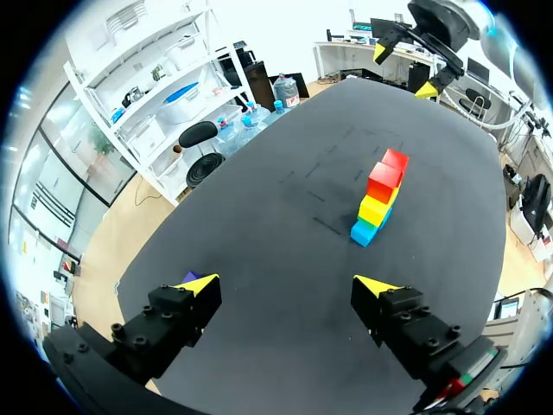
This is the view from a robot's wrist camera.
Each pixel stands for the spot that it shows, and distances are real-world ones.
Point <398, 119> and point <270, 113> sit about 1.15 m from each other.
In this image, the depth of point <398, 119> is roughly 0.39 m.
Comparing point <270, 113> and point <331, 254>, the more distant object is point <270, 113>.
